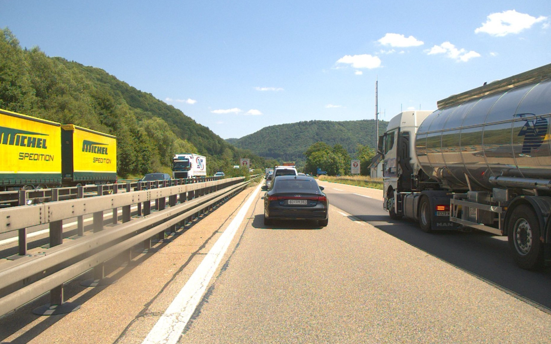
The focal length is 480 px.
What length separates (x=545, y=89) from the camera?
26.7 feet

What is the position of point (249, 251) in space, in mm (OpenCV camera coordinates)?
(-506, 1461, 9276)

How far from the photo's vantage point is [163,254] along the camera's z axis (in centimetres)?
887

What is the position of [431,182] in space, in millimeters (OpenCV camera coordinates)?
(4295, 272, 13202)

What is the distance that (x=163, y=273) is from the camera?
7181mm

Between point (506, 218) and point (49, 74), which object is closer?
point (506, 218)

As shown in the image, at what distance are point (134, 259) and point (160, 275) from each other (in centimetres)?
159

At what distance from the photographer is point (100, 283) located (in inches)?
257

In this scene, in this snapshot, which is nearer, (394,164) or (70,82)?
(394,164)

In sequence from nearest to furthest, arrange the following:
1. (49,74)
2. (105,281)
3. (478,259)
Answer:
1. (105,281)
2. (478,259)
3. (49,74)

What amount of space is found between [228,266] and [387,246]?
13.2 ft

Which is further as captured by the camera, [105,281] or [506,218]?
[506,218]

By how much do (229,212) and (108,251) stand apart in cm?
1259

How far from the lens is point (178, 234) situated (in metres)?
11.9

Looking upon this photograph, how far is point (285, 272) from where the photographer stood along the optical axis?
748 cm

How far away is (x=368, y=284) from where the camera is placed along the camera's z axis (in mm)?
6750

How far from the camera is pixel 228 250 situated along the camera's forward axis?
946 centimetres

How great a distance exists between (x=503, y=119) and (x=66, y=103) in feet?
202

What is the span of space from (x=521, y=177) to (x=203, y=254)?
19.6ft

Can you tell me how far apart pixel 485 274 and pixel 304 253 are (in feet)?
10.5

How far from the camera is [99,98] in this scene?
2914 inches

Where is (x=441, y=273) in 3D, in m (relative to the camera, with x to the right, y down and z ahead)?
(2.56, 1.50, 7.44)

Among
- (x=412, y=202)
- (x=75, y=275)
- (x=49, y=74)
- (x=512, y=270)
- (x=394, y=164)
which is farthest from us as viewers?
(x=49, y=74)
